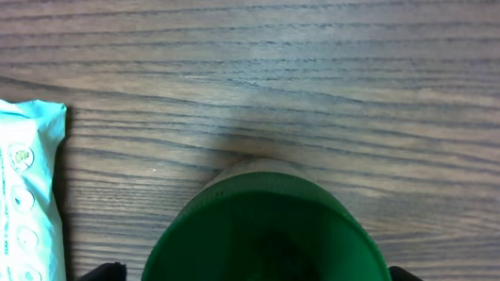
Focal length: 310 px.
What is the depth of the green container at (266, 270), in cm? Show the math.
Physical size ≈ 5.1 cm
Opposite edges: (154, 249), (376, 249)
Apparent size = 376 - 154 = 222 px
Distance = focal length · physical size / apparent size = 310 · 5.1 / 222 = 7.1 cm
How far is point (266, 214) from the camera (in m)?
0.068
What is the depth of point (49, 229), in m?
0.142
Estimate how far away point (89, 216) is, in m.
0.161
